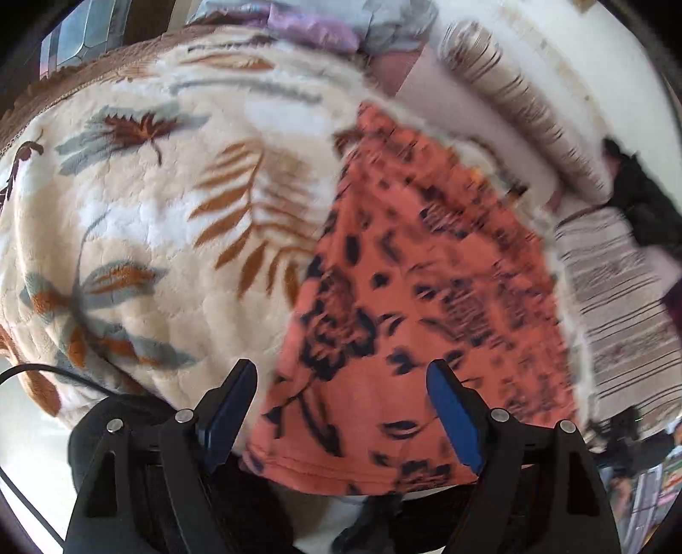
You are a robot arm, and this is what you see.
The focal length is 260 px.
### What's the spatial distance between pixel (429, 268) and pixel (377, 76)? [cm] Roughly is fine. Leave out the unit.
59

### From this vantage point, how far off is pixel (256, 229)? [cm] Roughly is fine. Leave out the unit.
16

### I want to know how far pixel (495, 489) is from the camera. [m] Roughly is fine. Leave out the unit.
0.04

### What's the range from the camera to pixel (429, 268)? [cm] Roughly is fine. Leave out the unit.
22

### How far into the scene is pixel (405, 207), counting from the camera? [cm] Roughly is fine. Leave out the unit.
25

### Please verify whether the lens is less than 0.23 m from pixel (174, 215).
yes

